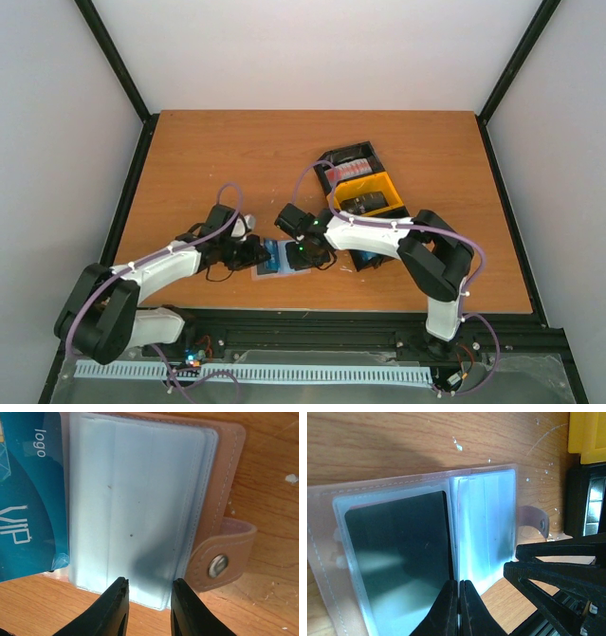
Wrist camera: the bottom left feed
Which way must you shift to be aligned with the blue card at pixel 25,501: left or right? left
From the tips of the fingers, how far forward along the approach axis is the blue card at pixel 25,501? 0.008 meters
